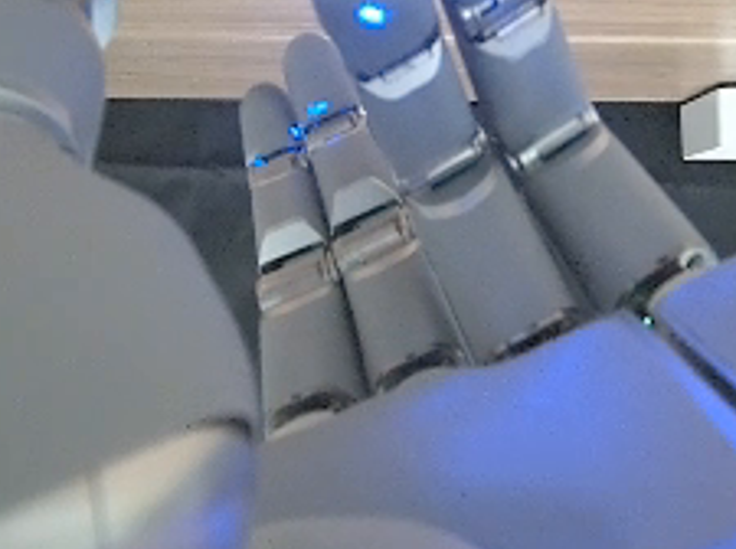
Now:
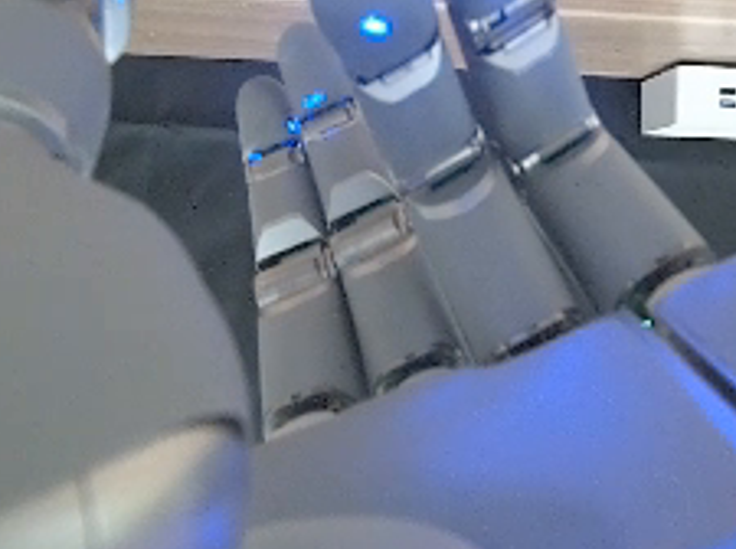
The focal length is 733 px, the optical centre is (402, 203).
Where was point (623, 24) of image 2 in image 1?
[665, 48]
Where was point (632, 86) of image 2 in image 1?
[672, 110]
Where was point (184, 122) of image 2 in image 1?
[225, 164]
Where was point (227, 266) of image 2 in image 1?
hidden
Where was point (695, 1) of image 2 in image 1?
out of view
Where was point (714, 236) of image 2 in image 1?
out of view
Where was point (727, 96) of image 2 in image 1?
out of view
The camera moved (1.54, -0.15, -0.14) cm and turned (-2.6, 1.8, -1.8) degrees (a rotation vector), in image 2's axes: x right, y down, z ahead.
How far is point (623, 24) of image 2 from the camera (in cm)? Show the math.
Same point in image 1: (665, 48)
Lens distortion: small, but non-square pixels can throw off triangulation
Estimated depth ≈ 46.7 cm
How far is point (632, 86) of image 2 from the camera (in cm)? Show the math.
Same point in image 1: (672, 110)
Lens distortion: small, but non-square pixels can throw off triangulation
Estimated depth ≈ 62.2 cm
